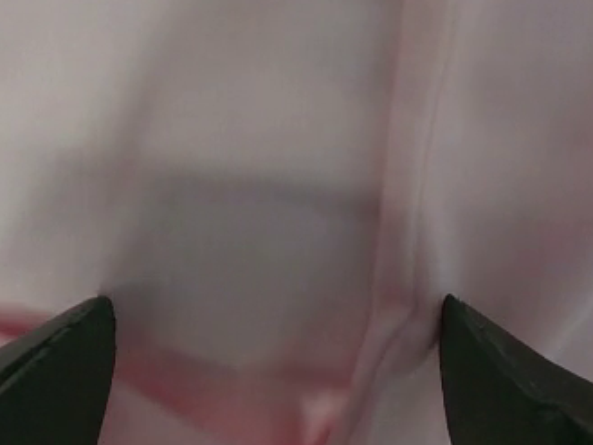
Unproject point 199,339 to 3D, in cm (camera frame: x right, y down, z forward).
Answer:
(-2.1, 2.6, 15.7)

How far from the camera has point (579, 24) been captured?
0.412 feet

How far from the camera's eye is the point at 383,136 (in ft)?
0.45

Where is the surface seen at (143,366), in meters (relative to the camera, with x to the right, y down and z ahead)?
(-0.034, 0.032, 0.159)

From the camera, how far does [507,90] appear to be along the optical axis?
0.427 ft

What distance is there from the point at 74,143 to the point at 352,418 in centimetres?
8.3

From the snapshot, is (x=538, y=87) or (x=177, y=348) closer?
(x=538, y=87)

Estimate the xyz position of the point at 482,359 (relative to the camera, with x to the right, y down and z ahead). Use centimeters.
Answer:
(3.0, 2.2, 11.3)

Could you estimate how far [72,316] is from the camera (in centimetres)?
13.0

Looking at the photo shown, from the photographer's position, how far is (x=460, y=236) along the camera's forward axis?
141mm

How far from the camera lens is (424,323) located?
148 mm

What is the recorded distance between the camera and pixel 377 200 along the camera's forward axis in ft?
0.46

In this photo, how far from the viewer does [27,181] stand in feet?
0.45

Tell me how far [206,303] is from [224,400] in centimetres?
2.5

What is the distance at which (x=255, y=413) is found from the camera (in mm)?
163

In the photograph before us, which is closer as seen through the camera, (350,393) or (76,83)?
(76,83)

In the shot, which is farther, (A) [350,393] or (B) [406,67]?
(A) [350,393]

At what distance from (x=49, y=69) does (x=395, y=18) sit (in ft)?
0.21

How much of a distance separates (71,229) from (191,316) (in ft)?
0.10

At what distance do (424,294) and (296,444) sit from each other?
1.93 inches

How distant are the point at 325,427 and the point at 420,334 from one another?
0.03m
